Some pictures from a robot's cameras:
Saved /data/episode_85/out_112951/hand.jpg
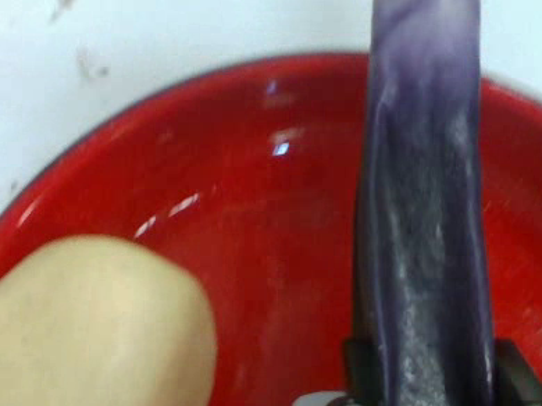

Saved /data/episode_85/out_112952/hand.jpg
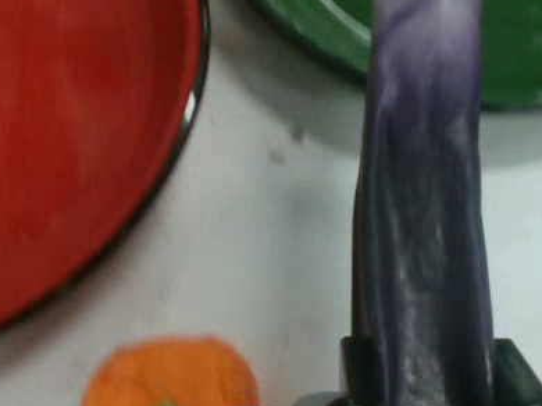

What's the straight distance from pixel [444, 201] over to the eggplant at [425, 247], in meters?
0.011
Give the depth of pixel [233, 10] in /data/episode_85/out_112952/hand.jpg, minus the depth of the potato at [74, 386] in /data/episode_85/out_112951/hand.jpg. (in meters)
0.120
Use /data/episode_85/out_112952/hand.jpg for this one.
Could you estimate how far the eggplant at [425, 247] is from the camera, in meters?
0.174
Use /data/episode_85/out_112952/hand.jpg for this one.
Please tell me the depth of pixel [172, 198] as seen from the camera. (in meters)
0.320
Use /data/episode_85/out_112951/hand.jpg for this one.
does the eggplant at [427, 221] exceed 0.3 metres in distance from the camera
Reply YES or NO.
NO
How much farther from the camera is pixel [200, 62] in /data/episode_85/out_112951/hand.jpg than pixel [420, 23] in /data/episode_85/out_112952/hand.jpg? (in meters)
0.142
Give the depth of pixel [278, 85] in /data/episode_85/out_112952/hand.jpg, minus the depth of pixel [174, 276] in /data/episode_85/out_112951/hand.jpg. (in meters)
0.085
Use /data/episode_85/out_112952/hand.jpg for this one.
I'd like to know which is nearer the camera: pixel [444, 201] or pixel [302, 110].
pixel [444, 201]
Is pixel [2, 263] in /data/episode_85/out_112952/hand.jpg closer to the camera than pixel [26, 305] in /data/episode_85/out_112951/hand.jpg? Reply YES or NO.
NO
